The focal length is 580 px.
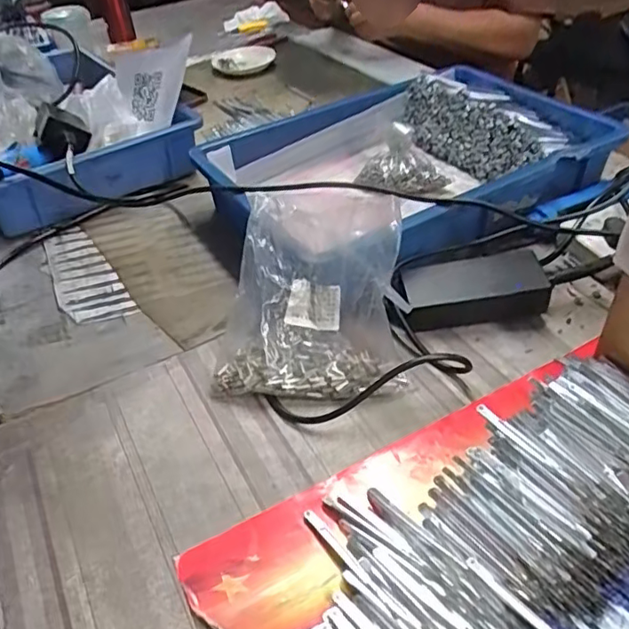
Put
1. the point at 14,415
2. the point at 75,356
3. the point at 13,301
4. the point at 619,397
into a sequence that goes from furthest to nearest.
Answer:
the point at 13,301, the point at 75,356, the point at 14,415, the point at 619,397

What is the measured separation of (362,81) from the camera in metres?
1.052

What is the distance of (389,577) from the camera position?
367 mm

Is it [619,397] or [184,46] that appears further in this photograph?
[184,46]

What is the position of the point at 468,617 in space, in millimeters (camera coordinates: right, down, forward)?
(92, 181, 349)

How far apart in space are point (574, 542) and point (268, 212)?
34.8 centimetres

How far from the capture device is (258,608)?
1.208 feet

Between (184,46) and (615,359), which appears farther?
(184,46)

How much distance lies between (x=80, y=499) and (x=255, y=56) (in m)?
0.892

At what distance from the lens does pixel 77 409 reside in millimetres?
493

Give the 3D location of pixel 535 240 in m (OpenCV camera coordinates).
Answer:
(0.235, -0.079, 0.623)

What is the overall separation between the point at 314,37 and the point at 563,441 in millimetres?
1008

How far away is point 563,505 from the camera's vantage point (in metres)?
0.380

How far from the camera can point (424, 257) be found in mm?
568

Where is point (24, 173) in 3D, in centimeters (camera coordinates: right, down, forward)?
(-30.5, -14.8, 61.4)

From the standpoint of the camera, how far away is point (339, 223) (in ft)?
1.616

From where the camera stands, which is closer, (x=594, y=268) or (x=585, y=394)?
(x=585, y=394)

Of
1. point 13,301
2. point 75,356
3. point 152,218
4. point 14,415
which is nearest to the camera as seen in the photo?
point 14,415

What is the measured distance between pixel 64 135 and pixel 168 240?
7.95 inches

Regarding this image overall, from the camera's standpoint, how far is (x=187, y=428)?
1.541 ft

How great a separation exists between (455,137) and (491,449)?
0.458 m

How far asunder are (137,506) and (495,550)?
249mm

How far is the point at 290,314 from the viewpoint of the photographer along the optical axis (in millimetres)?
497
